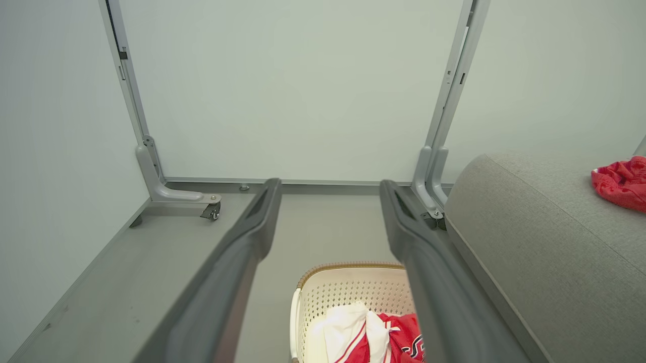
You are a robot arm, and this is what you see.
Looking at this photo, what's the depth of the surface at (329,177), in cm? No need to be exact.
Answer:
95
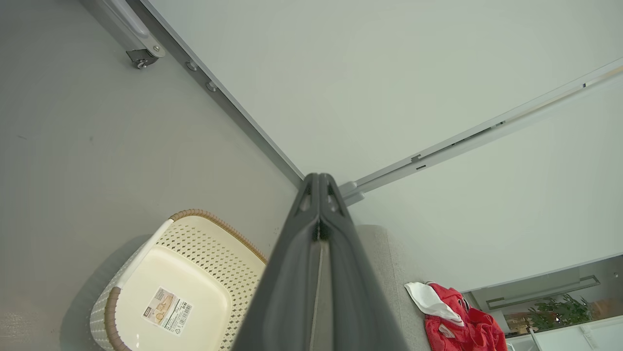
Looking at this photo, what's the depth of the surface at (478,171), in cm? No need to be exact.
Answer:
86
